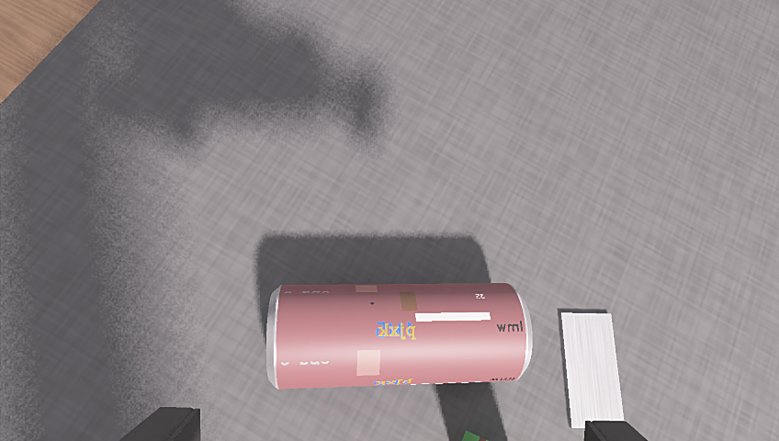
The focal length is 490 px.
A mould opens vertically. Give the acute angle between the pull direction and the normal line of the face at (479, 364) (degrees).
41
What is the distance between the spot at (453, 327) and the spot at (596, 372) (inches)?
4.5
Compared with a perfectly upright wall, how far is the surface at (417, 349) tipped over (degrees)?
69
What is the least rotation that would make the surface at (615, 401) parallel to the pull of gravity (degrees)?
90
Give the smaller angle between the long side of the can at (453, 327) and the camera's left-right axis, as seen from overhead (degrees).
2
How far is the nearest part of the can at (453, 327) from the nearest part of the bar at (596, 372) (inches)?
1.5
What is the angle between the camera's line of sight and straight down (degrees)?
18
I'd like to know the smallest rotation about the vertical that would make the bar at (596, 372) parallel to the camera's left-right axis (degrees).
90
